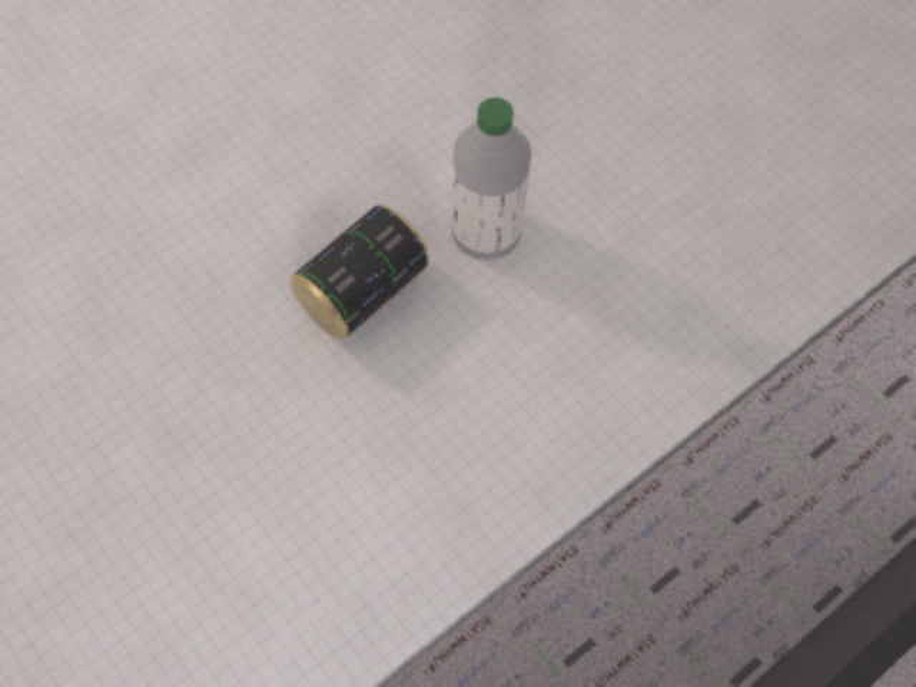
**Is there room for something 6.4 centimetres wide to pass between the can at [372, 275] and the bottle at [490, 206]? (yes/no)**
no

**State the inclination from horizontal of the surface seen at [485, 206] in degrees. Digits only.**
90

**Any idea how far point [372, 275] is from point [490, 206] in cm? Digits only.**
12.0

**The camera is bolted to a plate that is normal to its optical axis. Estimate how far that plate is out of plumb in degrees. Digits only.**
64

